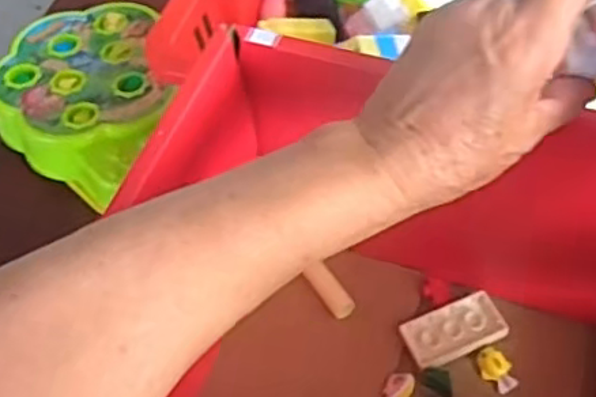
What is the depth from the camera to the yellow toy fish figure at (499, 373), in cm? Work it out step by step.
Opposite edges: (482, 348), (510, 392)
True span across the view ≈ 3.3 cm
Apparent span = √((510 − 482)² + (392 − 348)²) = 52 px
Focal length ≈ 770 px
Depth = focal length × true span ÷ apparent span = 770 × 3.3 ÷ 52 = 48.9 cm
